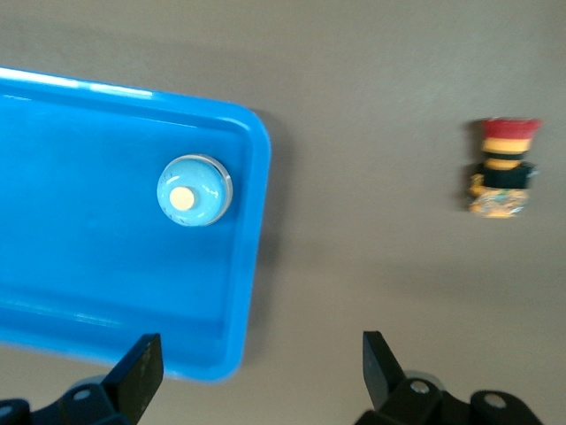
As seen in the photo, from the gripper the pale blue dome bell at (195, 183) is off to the left.
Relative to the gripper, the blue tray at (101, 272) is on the left.
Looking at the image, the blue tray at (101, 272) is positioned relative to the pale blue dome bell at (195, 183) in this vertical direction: down.
